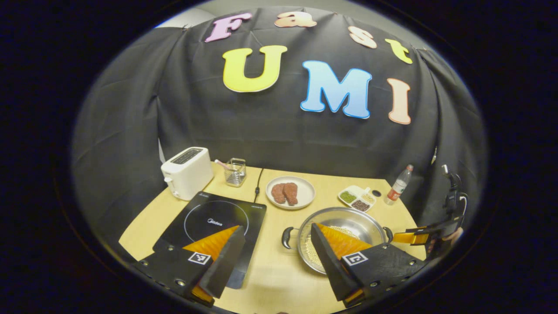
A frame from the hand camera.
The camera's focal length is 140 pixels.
Query: If you stretched a string from the point at <372, 131> straight to the point at <192, 207>, how long would it be? Give it in cm. Just the number.
Result: 97.4
Query: How far is the point at <220, 217> from the point at <186, 240>? Give it in cm. Just the number.
Result: 15.5
Query: Depth reading at the point at <274, 203>? Give it in cm. Just the number.
Result: 52.7
Query: Could you estimate how far the point at <372, 131> is from the camera? Give it in cm. Just the number.
Result: 65.4
Query: does the point at <192, 207> sit closer to the lens than the point at <186, 240> does
True or false?
Result: false
Query: What's farther from the viewpoint: the point at <220, 217> or the point at <372, 134>?
Result: point at <372, 134>
Query: Determine the distance from the point at <306, 129> to the point at <274, 203>. Give it in cm. Just the number.
Result: 44.8
Query: I'd like the distance from the camera to the point at <306, 129>. Give it in cm. Just the number.
Result: 70.5
